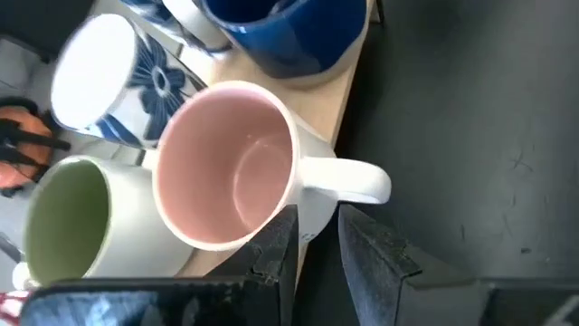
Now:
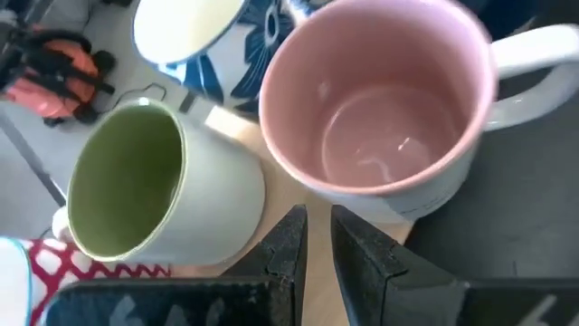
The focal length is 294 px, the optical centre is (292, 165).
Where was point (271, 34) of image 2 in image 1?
[162, 88]
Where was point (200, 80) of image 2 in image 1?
[115, 134]
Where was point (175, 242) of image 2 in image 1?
[119, 264]
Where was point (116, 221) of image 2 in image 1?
[71, 262]
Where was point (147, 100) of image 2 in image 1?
[78, 157]
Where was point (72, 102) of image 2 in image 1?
[28, 167]
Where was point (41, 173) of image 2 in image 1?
[6, 247]
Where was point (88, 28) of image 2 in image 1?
[32, 89]
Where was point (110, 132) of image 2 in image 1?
[52, 189]
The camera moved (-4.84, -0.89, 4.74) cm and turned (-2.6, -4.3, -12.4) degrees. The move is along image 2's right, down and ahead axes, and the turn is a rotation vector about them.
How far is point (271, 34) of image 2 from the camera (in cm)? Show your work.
Same point in image 1: (162, 88)
Lens distortion: small
Corrected for the turn = (162, 88) rotated by (2.6, 4.3, 12.4) degrees = (206, 52)
Shift in x = 206 - 271 = -65 px
Pixels from centre = 206 - 292 = -86 px
Depth = (focal length × move right - pixels from centre × move ahead) / shift = (294 × (-4.84) - (-86) × 4.74) / (-65) = (-1422.96 - (-407.64)) / (-65) = -1015.32 / (-65) = 15.6 cm
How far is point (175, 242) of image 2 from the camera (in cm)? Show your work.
Same point in image 1: (119, 264)
Lens distortion: small
Corrected for the turn = (119, 264) rotated by (2.6, 4.3, 12.4) degrees = (134, 211)
Shift in x = 134 - 175 = -41 px
Pixels from centre = 134 - 292 = -158 px
Depth = (focal length × move right - pixels from centre × move ahead) / shift = (294 × (-4.84) - (-158) × 4.74) / (-41) = (-1422.96 - (-748.92)) / (-41) = -674.04 / (-41) = 16.4 cm
